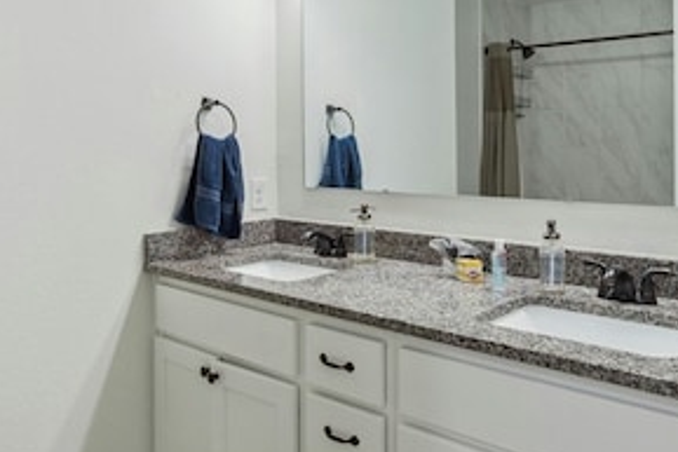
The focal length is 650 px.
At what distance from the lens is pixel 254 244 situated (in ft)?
7.90

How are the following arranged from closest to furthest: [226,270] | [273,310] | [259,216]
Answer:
[273,310] < [226,270] < [259,216]

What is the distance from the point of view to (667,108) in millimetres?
1473

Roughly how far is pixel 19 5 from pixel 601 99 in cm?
158

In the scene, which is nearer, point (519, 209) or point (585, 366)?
point (585, 366)

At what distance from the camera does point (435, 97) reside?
197cm

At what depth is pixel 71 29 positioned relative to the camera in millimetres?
1906

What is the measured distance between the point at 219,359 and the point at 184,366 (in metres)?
0.20

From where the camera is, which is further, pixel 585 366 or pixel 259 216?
pixel 259 216

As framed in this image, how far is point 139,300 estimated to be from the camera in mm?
2161

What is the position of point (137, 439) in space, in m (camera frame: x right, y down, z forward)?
(-0.62, 0.66, 2.20)

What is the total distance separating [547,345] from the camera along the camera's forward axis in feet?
3.94

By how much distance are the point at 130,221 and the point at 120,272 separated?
0.16 metres

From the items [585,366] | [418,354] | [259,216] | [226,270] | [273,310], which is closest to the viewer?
[585,366]

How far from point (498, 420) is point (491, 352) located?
0.44ft

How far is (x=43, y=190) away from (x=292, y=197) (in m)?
0.82

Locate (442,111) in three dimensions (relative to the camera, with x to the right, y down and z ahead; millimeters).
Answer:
(326, -359, 1952)

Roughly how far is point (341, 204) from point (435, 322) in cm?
96

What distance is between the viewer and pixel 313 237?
2202mm

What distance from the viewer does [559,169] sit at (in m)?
1.68

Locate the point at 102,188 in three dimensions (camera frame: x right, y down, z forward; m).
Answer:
(-0.69, -0.12, 2.02)

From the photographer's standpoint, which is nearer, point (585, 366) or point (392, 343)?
point (585, 366)

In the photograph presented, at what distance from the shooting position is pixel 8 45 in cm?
180
